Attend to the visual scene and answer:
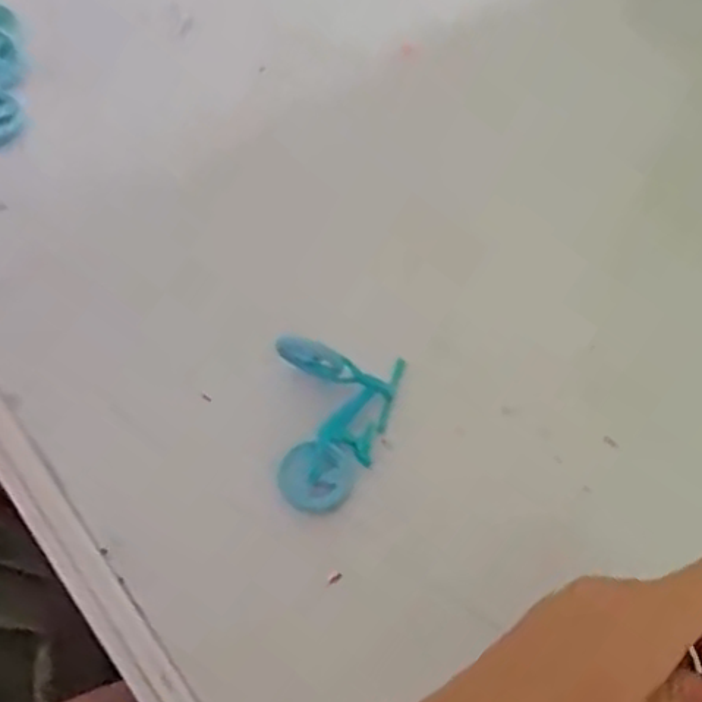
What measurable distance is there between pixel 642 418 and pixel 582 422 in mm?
26

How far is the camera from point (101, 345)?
0.401 metres

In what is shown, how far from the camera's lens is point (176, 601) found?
0.349 m

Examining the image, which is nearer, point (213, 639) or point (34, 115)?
point (213, 639)

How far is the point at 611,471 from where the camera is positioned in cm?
35.2

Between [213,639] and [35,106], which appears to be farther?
[35,106]

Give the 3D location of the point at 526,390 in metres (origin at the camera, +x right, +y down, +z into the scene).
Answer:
(0.077, 0.018, 0.374)

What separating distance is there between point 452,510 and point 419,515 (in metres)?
0.014

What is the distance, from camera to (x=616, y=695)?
220mm

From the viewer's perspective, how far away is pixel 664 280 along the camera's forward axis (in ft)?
1.274

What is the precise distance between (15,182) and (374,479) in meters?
0.221

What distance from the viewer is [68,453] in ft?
1.233

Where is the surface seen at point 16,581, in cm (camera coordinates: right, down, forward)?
(-25.9, 18.3, 68.7)

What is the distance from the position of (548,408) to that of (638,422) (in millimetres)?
39

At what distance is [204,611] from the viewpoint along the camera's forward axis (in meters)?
0.346

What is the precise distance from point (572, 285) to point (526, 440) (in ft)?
0.250

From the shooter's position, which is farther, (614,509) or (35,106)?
(35,106)

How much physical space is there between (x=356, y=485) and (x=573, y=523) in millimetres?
92

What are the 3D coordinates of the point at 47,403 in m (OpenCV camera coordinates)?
(-0.128, 0.025, 0.388)

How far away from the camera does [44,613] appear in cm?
69.3

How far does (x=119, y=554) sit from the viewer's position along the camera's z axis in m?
0.353
